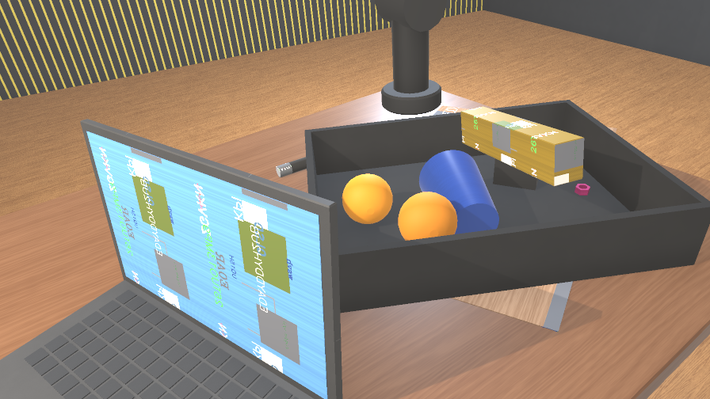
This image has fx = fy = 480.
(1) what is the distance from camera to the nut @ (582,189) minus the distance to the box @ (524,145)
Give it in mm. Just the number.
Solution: 94
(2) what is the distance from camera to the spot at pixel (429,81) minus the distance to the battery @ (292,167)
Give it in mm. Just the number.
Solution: 221
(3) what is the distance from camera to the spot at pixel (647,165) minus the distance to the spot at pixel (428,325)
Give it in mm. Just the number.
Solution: 85
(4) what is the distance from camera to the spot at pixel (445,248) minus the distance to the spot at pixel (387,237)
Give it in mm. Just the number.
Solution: -127
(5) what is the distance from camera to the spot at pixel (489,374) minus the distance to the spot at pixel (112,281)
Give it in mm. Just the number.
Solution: -145
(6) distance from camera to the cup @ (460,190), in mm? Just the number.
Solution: 545
